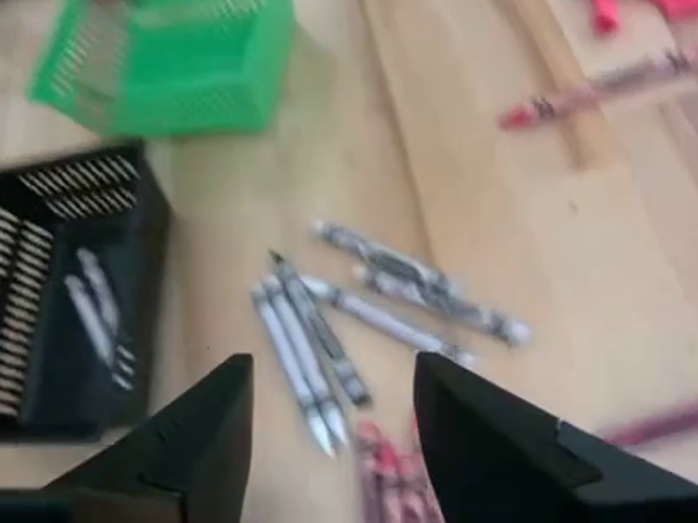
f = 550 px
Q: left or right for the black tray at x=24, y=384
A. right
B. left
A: B
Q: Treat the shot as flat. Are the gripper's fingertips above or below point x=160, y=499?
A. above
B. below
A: A
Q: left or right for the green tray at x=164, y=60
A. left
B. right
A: A
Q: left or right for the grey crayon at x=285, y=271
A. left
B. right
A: A
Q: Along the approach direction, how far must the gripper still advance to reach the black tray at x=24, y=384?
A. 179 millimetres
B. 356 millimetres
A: A
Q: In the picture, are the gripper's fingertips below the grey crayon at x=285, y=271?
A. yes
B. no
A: A
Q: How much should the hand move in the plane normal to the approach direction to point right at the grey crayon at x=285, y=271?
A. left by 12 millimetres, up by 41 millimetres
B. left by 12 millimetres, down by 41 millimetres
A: B
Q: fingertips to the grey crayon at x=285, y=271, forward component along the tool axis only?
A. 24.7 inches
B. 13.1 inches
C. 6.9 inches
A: C
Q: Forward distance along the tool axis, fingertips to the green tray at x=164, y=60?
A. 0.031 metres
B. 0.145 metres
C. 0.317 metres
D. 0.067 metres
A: C
